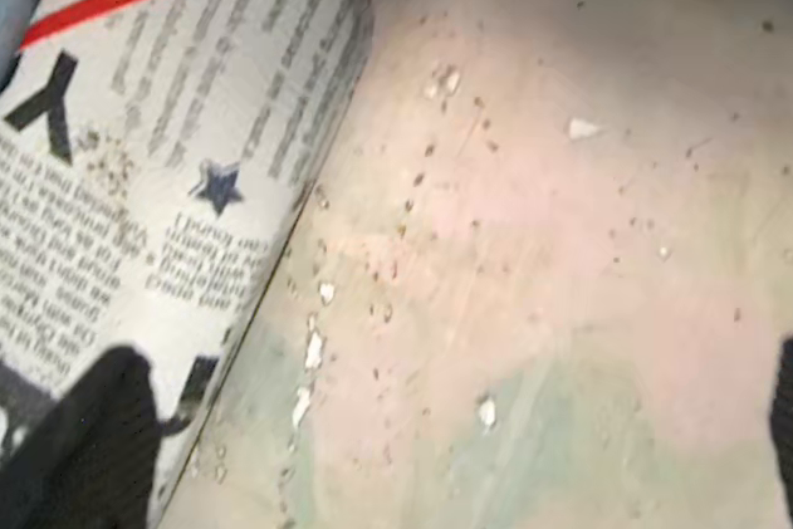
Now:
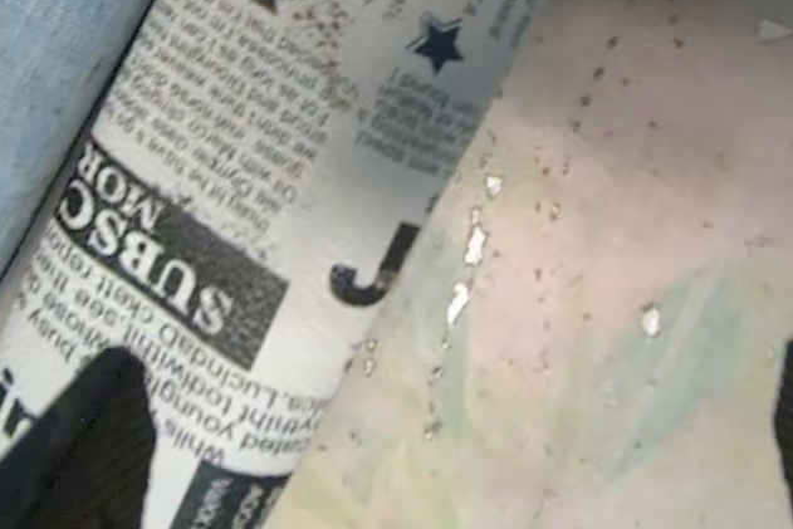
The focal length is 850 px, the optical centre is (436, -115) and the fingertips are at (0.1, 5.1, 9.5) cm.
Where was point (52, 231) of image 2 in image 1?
out of view
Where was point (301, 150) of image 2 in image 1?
[97, 295]
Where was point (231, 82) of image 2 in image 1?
[33, 232]
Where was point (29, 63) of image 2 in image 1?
out of view
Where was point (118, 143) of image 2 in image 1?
out of view
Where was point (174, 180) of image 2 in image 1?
out of view
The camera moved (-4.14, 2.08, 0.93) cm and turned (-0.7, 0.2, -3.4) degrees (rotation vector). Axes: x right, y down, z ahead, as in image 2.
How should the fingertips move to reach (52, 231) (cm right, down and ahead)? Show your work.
Same point in image 1: out of view, so can't triangulate
Depth ≈ 14.9 cm
Right of the camera ≈ -6.8 cm
Down from the camera ≈ 5.7 cm
From the fingertips = (right, down, depth) − fingertips = (-6.8, 5.7, 14.9) − (0.1, 5.1, 9.5) = (-6.9, 0.6, 5.4) cm
Would the fingertips close on that exact spot? no
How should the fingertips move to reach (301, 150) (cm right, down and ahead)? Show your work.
Same point in image 1: (97, 295)
Lens distortion: small
Without the rotation = (97, 295) rotated by (0.7, -0.2, 3.4) degrees = (72, 262)
Parallax in x = 72 − 301 = -229 px
Pixels from centre = 72 − 436 = -364 px
Depth = (focal length × move right − pixels from centre × move ahead) / parallax = (850 × (-4.14) − (-364) × 0.93) / (-229) = (-3519 − (-338.52)) / (-229) = -3180.48 / (-229) = 13.9 cm
Right of the camera ≈ -2.2 cm
Down from the camera ≈ 4.0 cm
From the fingertips = (right, down, depth) − fingertips = (-2.2, 4.0, 13.9) − (0.1, 5.1, 9.5) = (-2.3, -1.1, 4.4) cm
Would the fingertips close on that exact spot? no
